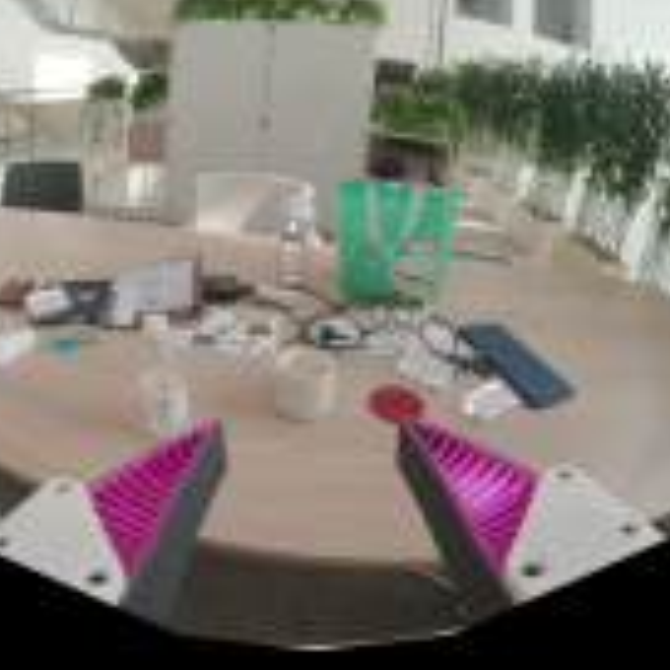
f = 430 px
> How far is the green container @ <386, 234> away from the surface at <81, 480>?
0.747 meters.
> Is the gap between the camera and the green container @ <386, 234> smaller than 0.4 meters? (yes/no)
No.
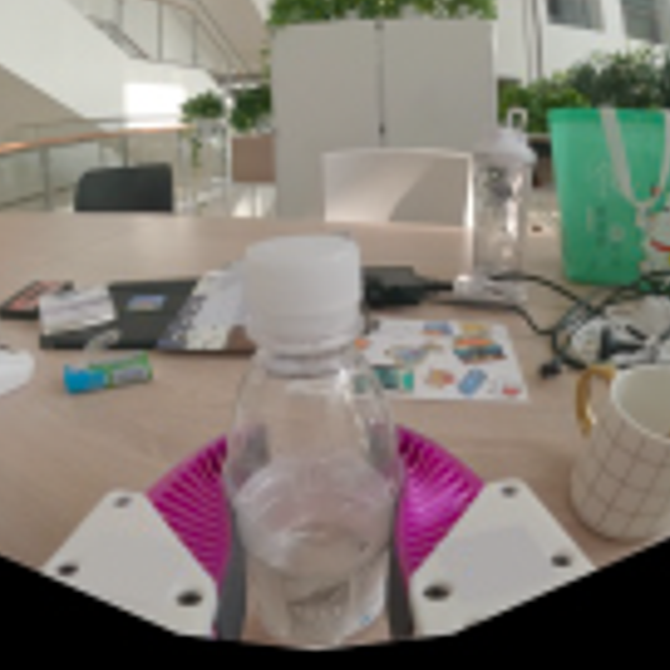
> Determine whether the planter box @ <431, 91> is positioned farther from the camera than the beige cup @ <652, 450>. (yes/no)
Yes.
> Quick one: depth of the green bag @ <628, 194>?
0.458 meters.
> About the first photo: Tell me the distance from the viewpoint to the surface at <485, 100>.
3.986 meters.
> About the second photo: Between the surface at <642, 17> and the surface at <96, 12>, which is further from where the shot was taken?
The surface at <642, 17>.
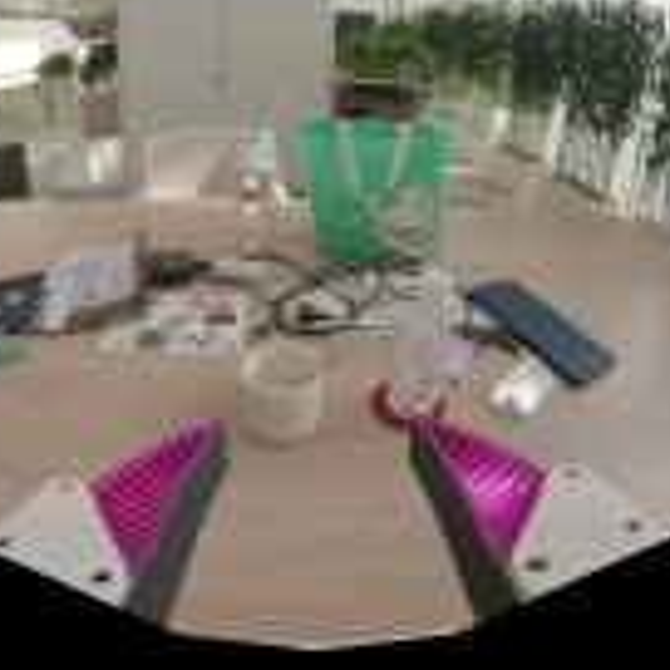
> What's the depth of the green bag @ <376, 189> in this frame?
0.714 meters.
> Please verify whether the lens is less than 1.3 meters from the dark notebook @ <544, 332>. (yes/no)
Yes.
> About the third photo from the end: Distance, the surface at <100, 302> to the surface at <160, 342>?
0.406 meters.
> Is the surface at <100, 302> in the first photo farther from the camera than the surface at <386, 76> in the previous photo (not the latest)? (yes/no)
No.
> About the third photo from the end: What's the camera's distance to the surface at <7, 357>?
0.584 meters.
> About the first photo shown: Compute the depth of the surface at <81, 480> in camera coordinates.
0.449 meters.
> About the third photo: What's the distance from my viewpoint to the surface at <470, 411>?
0.499 meters.
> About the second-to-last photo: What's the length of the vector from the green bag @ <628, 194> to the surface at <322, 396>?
0.571 meters.
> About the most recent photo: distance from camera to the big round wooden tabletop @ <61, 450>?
0.393 meters.
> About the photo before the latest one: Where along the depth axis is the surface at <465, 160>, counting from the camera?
0.882 meters.
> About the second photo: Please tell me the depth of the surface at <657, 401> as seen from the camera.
0.218 meters.
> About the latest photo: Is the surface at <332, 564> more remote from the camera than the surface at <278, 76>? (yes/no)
No.
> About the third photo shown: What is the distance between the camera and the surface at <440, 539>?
0.359 meters.
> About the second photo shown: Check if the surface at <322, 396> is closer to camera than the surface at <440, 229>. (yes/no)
Yes.
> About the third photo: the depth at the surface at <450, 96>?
4.004 meters.
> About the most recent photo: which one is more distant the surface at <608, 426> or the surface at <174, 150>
The surface at <174, 150>.
